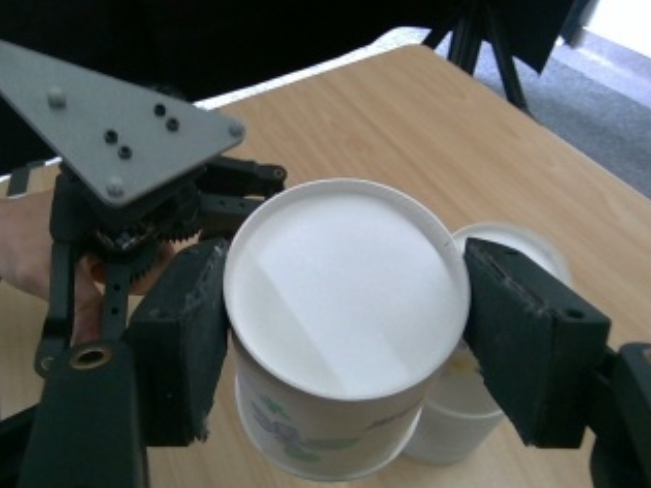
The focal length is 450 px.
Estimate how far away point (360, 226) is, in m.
0.099
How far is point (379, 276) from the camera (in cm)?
9.3
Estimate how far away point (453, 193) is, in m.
0.456
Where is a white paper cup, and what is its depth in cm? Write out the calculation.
Position in the image: (346, 288)
Endpoints: (234, 329), (461, 329)
Span in the image = 461 - 234 = 227 px
Actual span: about 4.4 cm
Depth = focal length * actual span / span in the image = 450 * 4.4 / 227 = 8.7 cm
